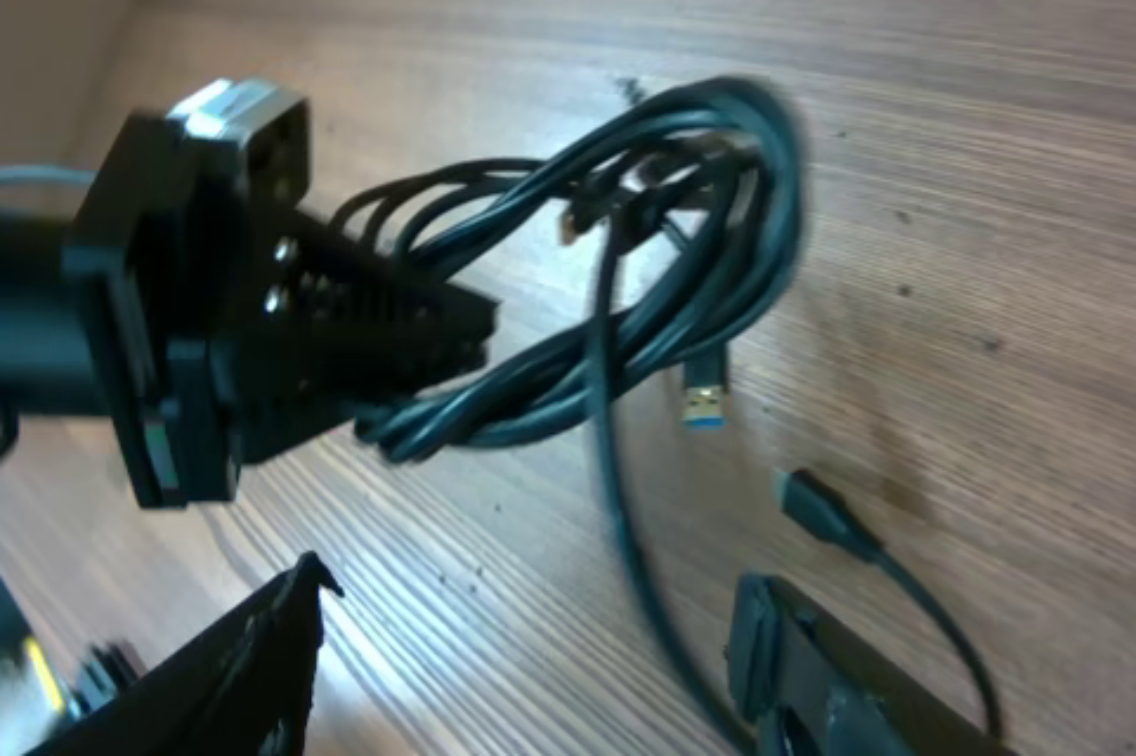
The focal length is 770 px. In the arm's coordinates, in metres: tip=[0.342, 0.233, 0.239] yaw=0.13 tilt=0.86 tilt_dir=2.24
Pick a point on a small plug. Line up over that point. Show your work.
Small plug: pixel (813, 504)
Where the gripper would land: (858, 569)
Gap right in the image ≈ -0.014 m
Gap up in the image ≈ 0.025 m
Image right, in the arm's axes = (cos(yaw), sin(yaw)) = (cos(0.13), sin(0.13)) = (0.992, 0.130)
Image up, in the arm's axes = (-sin(yaw), cos(yaw)) = (-0.130, 0.992)
Move = gap right · image right + gap up · image up = -0.014 · (0.992, 0.130) + 0.025 · (-0.130, 0.992) = (-0.017, 0.023) m
Goal = tip + move = (0.342, 0.233) + (-0.017, 0.023) = (0.325, 0.256) m
Length of the move = √((-0.017)² + 0.023²) = 0.029 m
Already lined up (within 0.02 m)? 0.029 ≥ 0.02, so no
